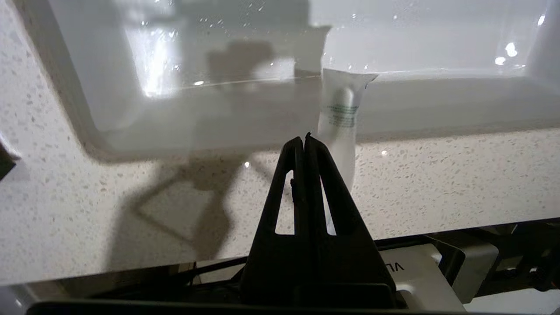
Between pixel column 61, row 82 and pixel column 246, row 82, the one that comes first in depth is pixel column 61, row 82.
The segment joining pixel column 61, row 82 and pixel column 195, row 162 has a length of 10.7 cm.
The camera depth at pixel column 392, row 96 is 30.9 cm.
Measured point to point, pixel column 392, row 96 and pixel column 246, row 82 are 16.1 cm apart.
